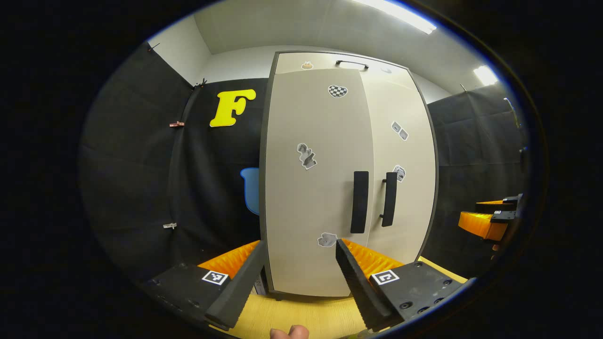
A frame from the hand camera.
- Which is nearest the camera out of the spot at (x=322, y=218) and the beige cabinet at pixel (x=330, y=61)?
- It's the spot at (x=322, y=218).
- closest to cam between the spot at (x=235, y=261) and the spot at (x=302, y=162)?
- The spot at (x=235, y=261) is nearer the lens.
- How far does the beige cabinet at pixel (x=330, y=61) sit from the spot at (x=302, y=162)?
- They're about 456 millimetres apart.
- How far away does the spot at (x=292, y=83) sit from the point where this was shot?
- Roughly 359 millimetres.
